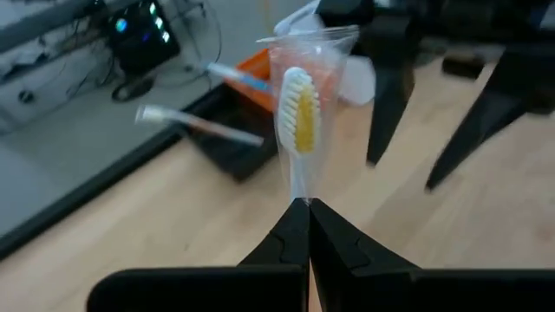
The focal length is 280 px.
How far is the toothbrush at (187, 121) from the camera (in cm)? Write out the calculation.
Real size ≈ 17.8 cm
Opposite edges: (137, 112), (259, 136)
Apparent size = √((259 - 137)² + (136 - 112)²) = 124 px
Depth = focal length × real size / apparent size = 280 × 17.8 / 124 = 40.2 cm
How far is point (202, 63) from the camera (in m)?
2.21
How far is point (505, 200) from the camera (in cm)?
31.2
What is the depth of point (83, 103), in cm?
214.5
